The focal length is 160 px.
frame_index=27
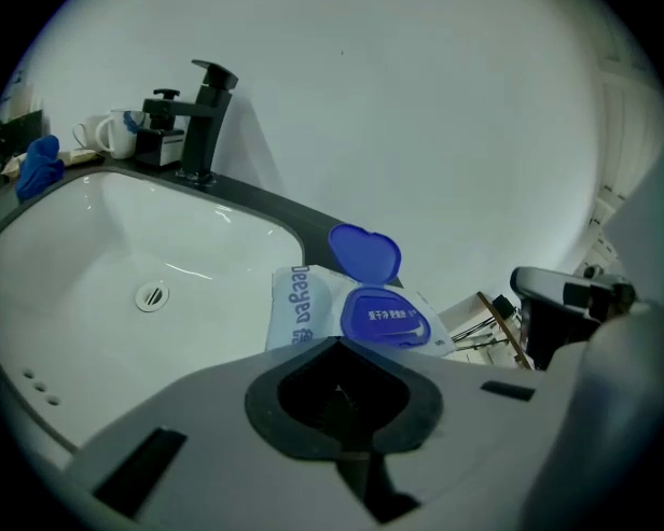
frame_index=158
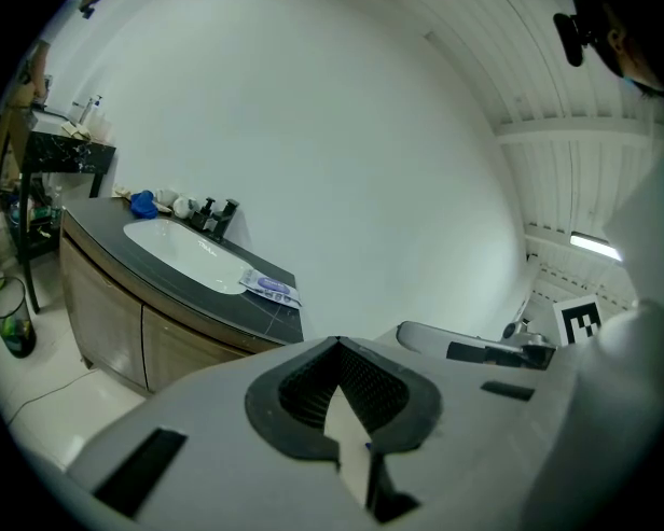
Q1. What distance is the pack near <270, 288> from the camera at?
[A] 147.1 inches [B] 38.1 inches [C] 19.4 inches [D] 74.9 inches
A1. C

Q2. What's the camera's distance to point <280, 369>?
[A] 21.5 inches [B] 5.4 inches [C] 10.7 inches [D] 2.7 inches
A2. D

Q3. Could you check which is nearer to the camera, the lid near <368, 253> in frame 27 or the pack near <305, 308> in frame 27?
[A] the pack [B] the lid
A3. A

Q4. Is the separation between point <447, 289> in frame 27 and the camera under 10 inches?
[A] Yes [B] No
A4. B

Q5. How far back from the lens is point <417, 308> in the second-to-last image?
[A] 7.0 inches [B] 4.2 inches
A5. A

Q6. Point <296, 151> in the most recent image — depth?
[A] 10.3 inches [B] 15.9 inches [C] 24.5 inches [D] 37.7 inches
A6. C

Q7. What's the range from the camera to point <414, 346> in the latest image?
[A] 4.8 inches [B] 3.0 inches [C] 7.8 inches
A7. A

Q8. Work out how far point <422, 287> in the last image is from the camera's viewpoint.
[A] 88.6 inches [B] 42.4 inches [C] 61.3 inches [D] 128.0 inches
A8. B

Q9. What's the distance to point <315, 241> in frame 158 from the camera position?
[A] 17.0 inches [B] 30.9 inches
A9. B

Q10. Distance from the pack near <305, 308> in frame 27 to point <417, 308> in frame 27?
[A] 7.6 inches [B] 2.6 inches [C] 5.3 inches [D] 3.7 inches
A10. C

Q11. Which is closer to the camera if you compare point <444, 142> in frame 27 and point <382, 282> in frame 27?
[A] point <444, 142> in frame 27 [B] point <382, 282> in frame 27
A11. B

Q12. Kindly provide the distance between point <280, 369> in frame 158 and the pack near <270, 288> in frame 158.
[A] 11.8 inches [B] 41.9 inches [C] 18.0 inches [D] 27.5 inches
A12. C

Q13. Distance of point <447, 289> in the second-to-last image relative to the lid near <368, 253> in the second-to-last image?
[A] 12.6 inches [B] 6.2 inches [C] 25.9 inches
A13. C

